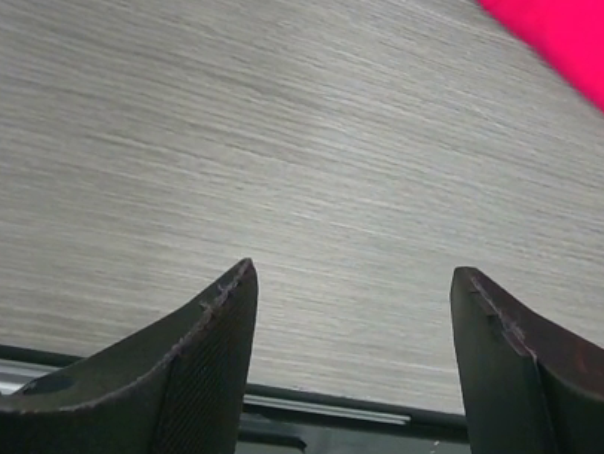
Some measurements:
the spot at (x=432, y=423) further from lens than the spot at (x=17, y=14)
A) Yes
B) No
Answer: A) Yes
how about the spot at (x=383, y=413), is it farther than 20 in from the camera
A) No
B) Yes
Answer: A) No
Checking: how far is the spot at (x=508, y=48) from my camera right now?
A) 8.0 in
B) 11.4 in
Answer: B) 11.4 in
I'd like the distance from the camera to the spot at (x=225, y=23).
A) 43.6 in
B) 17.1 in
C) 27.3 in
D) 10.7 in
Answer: D) 10.7 in
